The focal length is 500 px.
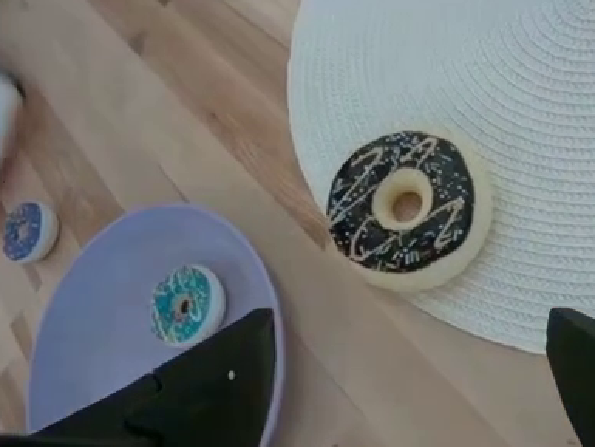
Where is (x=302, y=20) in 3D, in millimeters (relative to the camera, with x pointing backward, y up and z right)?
(-343, 134, 4)

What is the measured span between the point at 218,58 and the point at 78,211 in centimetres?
16.1

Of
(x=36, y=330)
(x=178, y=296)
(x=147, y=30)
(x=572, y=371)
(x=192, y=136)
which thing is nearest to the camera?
(x=572, y=371)

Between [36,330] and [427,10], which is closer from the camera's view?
[427,10]

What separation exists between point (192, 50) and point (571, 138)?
0.281m

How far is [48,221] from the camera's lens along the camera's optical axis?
0.413 m

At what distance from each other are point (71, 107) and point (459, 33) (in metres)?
0.334

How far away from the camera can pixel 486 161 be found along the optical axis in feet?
0.815

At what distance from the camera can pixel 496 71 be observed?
25.8 cm

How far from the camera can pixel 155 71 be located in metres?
0.413

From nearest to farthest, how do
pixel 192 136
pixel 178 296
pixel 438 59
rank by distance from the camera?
pixel 438 59 < pixel 178 296 < pixel 192 136

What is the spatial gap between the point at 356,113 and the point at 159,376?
0.245 metres

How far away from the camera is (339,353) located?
0.865 ft

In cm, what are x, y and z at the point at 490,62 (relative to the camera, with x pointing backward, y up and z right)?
(-26.1, 8.6, 10.3)

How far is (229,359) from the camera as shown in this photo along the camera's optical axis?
0.270 feet

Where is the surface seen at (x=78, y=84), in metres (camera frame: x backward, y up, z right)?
(-0.465, 0.118, -0.185)

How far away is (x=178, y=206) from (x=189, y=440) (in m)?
0.265

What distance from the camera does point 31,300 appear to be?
41.6cm

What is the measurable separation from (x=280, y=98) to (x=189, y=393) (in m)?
0.285

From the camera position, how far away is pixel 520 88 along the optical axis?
0.249 m

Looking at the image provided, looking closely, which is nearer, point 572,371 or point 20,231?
point 572,371

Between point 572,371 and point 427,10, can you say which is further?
point 427,10

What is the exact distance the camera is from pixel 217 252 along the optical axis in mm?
317
